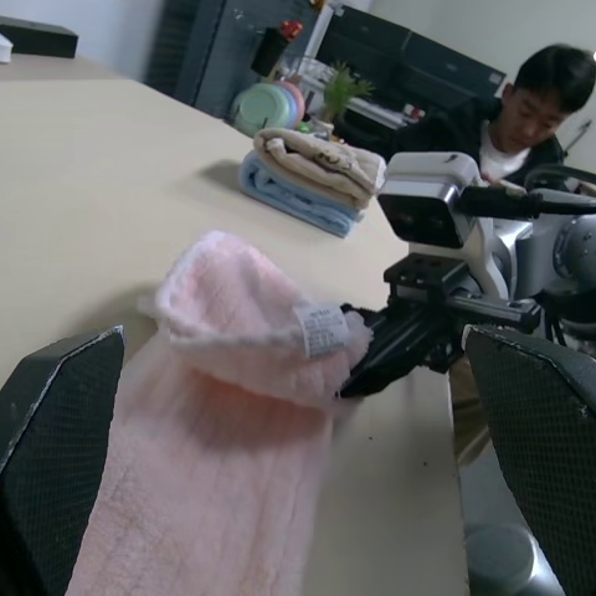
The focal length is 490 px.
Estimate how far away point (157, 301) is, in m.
0.241
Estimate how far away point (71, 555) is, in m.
0.074
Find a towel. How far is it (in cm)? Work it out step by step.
Location: (347, 174)
Endpoints: (308, 187), (326, 141)
Span in pixels = √((326 - 308)² + (187 - 141)²) = 49 px
True span ≈ 6.2 cm
Depth = focal length · true span / span in pixels = 490 · 6.2 / 49 = 62.0 cm
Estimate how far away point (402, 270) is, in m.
0.274
